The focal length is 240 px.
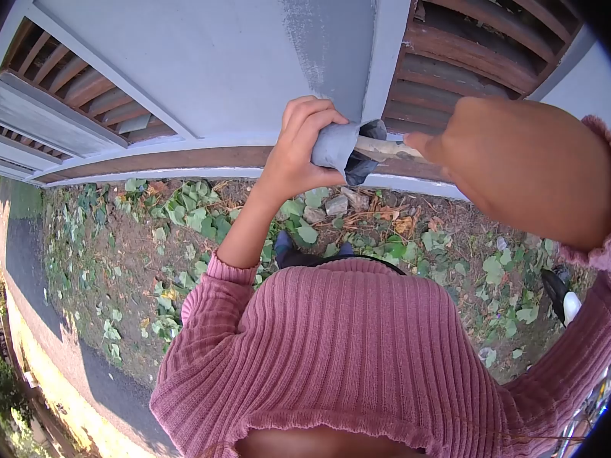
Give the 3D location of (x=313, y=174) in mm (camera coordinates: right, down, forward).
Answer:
(9, -59, 251)

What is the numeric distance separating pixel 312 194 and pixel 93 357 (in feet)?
8.162

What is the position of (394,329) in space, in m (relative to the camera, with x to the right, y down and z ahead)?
(0.079, 0.088, 0.184)

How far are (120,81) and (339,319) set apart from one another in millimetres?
679

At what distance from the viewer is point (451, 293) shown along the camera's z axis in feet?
4.019

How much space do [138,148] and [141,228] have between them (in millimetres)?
825

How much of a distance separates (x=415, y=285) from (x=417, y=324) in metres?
0.050

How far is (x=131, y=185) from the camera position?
4.354 ft

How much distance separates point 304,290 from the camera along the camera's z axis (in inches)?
9.00

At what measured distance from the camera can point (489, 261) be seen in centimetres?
120.9

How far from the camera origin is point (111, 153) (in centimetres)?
86.5

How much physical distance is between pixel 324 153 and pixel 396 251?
3.786ft

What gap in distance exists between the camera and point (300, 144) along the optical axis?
211mm

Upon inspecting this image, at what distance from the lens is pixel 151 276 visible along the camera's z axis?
136.3 cm

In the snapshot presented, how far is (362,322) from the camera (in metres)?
0.193

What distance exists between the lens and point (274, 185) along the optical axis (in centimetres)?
26.2

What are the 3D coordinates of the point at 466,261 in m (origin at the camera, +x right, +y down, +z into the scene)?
(1.029, 0.205, 1.227)
